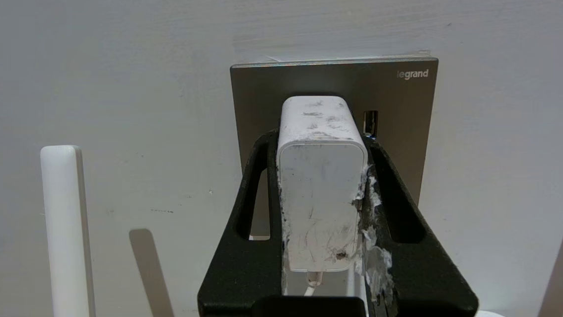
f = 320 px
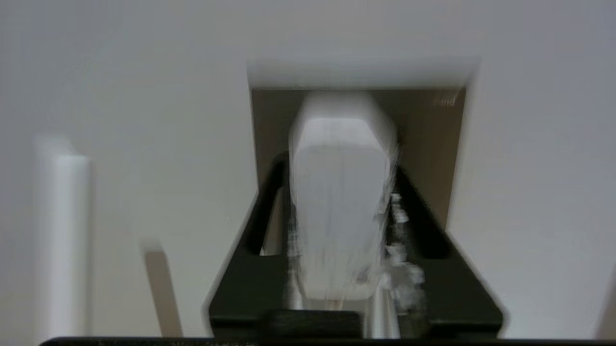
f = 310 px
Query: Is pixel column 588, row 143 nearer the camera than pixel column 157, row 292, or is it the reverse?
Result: pixel column 588, row 143
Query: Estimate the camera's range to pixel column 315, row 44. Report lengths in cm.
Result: 14.6
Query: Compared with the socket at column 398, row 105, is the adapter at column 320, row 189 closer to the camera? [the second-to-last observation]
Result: Yes
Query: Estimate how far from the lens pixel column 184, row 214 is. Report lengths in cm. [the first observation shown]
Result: 19.6
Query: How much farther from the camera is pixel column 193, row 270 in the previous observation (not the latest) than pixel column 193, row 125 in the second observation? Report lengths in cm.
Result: 4.4
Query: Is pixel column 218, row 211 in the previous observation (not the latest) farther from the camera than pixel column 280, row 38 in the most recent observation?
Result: Yes
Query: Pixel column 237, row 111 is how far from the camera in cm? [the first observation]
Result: 16.1
